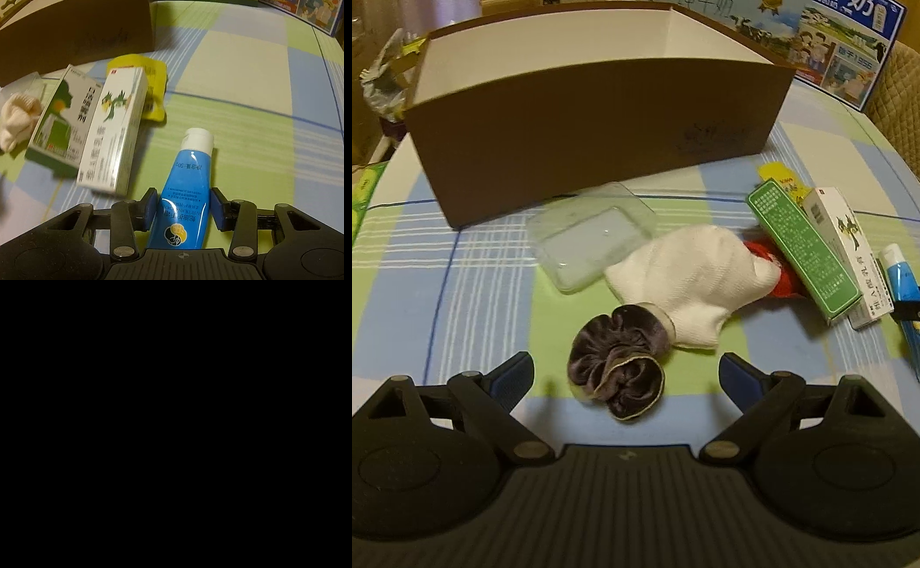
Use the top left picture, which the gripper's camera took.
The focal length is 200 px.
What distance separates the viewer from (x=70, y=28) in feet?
0.789

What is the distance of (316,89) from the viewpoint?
0.230 metres

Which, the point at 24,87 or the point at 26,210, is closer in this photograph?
the point at 26,210

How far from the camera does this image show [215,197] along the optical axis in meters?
0.120

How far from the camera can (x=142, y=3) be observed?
0.225m

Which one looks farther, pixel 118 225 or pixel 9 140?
pixel 9 140

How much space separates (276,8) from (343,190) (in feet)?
1.548

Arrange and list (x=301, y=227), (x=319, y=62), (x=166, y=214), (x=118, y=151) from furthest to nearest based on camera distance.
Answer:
(x=319, y=62), (x=118, y=151), (x=166, y=214), (x=301, y=227)

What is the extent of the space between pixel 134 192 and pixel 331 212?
0.626ft

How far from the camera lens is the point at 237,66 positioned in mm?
263

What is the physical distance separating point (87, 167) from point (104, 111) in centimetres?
5.5

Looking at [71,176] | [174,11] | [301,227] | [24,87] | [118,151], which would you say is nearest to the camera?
[301,227]

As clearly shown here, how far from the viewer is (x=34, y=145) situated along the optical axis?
0.144 meters

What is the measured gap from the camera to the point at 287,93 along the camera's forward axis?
0.751 ft

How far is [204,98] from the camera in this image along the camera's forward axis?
233mm

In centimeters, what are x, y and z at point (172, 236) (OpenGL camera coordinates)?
(0.0, -6.1, -11.9)

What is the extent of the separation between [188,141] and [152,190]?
4.6 cm

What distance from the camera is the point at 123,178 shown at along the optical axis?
166 millimetres

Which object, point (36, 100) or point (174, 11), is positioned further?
point (174, 11)

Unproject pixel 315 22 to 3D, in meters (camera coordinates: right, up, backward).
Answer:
(0.333, 0.284, -0.330)

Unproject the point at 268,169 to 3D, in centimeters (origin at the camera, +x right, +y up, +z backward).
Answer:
(9.1, -2.8, -17.6)

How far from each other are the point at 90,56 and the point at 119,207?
0.278 meters

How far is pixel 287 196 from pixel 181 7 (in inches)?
17.23
